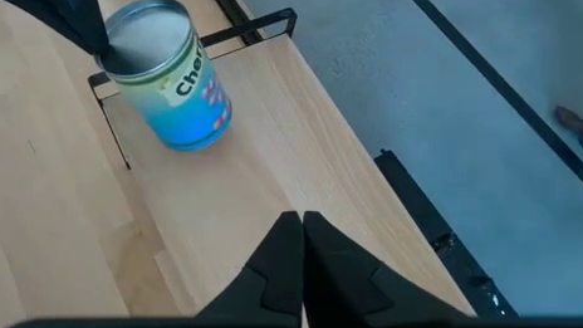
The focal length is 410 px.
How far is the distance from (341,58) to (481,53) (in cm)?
63.4

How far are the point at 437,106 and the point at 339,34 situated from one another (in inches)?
19.60

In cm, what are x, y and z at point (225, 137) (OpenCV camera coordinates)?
(-6.0, -2.3, 35.9)

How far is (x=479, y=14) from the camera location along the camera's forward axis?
6.299ft

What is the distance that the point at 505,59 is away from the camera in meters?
1.828

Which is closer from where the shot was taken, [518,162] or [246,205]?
[246,205]

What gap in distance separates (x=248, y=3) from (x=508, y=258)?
1403mm

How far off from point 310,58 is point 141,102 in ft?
4.780

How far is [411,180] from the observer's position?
950mm

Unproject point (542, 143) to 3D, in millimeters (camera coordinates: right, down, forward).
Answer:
(978, -78, 1675)

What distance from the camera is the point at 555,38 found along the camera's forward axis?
193.0 centimetres

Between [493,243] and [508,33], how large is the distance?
1.001m

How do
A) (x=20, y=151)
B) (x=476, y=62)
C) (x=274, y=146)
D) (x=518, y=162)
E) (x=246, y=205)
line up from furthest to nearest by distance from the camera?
1. (x=476, y=62)
2. (x=518, y=162)
3. (x=20, y=151)
4. (x=274, y=146)
5. (x=246, y=205)

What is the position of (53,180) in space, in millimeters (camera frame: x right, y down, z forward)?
(-285, 20, 460)

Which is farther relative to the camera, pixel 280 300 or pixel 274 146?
pixel 274 146

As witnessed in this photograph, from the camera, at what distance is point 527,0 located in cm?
200.9

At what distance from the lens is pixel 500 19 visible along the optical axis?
1.925 meters

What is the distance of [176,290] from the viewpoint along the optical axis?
435 mm

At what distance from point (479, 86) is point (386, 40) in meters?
0.424

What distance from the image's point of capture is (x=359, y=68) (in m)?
1.682

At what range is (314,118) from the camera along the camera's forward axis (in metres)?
0.381

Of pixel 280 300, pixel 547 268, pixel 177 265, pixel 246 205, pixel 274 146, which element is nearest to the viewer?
pixel 280 300

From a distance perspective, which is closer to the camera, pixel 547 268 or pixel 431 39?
pixel 547 268
